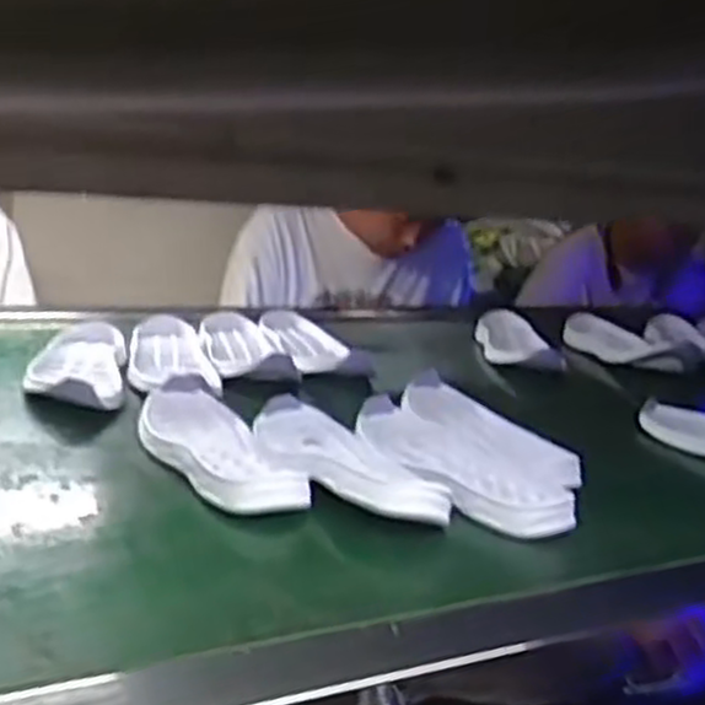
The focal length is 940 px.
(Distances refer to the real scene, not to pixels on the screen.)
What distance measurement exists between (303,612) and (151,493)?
0.162 meters

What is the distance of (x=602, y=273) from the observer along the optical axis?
207.8 centimetres

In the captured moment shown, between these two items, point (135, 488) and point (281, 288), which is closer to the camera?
point (135, 488)

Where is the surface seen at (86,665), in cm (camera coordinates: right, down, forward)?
(-12.0, 14.1, 42.0)

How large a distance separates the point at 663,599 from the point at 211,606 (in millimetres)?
700

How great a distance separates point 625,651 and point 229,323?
57.5 centimetres

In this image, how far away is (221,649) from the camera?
0.444m

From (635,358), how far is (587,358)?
3.27 inches

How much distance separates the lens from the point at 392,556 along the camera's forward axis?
60.8 cm

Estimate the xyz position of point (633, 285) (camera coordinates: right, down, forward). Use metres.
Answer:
(0.602, -0.144, 2.037)

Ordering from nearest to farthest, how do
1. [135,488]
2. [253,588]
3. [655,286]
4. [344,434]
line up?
[253,588] < [135,488] < [344,434] < [655,286]

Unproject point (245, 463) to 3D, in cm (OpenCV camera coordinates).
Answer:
(-7.7, 8.0, 67.1)

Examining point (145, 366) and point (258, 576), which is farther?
point (145, 366)

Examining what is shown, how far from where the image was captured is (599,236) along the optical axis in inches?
79.58

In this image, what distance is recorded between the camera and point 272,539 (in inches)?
23.89

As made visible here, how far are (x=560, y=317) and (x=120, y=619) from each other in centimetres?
91.8

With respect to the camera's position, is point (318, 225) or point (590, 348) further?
point (318, 225)

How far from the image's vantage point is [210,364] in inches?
34.84

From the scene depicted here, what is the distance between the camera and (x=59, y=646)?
43.5cm

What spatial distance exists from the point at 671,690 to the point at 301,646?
71.6 centimetres

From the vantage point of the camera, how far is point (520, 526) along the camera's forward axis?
613 mm

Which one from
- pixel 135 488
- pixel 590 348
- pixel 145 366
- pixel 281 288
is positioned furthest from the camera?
pixel 281 288

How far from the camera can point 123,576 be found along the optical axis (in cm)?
51.3
